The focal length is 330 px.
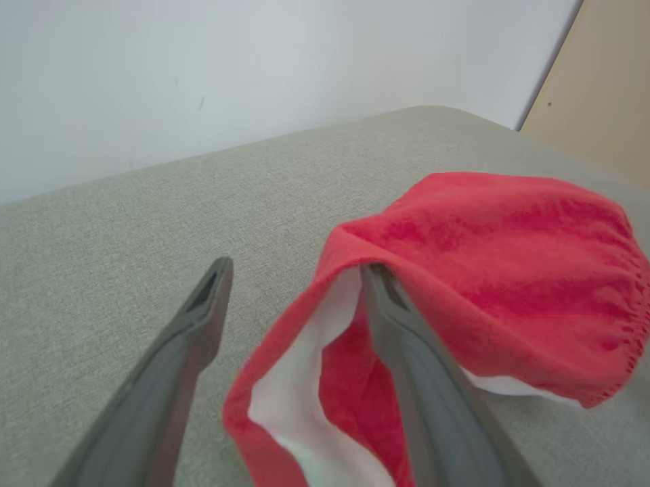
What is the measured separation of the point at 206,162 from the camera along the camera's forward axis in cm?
32.8

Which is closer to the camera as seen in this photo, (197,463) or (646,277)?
(197,463)

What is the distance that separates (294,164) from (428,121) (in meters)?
0.28

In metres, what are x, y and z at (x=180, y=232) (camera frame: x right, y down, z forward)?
(-0.104, -0.008, 0.226)

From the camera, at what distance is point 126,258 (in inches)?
7.79

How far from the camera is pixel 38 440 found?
11.5cm

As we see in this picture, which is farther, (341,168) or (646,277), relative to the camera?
(341,168)

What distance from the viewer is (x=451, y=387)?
6.5cm

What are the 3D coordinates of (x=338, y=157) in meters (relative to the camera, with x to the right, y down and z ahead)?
(0.013, -0.093, 0.360)

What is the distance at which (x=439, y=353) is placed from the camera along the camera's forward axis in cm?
7.1

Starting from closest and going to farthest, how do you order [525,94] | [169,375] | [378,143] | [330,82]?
[169,375], [378,143], [330,82], [525,94]

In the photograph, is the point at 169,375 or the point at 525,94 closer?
the point at 169,375

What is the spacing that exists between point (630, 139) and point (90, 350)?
52.03 inches

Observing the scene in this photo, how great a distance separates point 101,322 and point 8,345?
44 mm

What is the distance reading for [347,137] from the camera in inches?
16.48

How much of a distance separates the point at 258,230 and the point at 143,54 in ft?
1.04

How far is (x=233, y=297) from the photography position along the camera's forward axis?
189 mm

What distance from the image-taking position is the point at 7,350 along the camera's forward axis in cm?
13.8

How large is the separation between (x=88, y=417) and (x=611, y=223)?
273mm

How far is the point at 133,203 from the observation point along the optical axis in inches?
9.77

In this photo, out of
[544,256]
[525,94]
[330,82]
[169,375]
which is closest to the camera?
[169,375]

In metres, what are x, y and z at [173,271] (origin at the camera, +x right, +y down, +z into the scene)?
(-0.095, 0.017, 0.196)

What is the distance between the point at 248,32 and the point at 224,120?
126mm
